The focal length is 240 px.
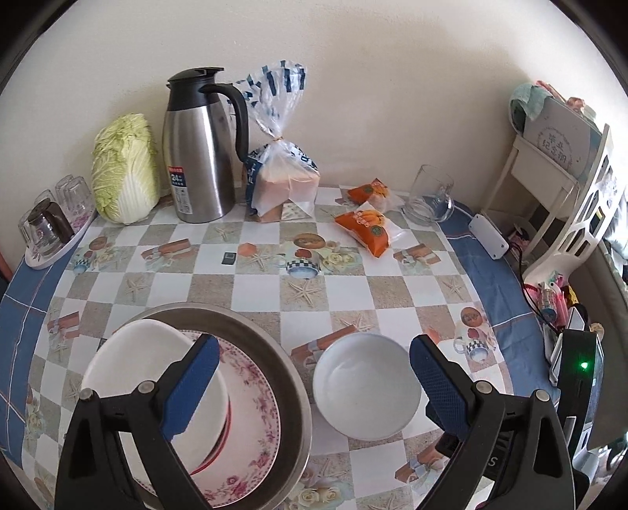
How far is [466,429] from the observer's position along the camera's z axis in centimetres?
5.4

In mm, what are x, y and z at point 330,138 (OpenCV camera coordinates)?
(37, -281, 460)

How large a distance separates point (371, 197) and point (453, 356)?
0.334 meters

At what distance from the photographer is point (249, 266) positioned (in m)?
0.355

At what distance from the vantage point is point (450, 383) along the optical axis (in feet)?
0.235

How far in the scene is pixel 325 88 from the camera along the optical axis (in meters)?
0.374

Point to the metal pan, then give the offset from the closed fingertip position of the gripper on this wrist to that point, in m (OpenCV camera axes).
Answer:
(291, 377), offset (-0.020, 0.065, 0.076)

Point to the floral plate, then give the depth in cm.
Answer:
(251, 408), 20.3 cm

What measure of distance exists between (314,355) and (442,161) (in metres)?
0.556

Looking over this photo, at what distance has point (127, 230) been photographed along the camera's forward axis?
1.223 ft

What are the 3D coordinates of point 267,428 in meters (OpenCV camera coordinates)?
(-0.042, 0.145, 0.183)

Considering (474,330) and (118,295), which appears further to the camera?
(474,330)

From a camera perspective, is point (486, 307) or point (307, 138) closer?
point (486, 307)

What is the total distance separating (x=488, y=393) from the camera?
0.061m

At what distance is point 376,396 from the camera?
24.2 cm

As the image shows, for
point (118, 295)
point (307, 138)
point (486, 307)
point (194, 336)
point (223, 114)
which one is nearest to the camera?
point (194, 336)

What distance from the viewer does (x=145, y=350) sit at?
6.02 inches

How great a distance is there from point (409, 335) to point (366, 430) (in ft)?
0.505

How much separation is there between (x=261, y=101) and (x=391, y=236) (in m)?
0.311
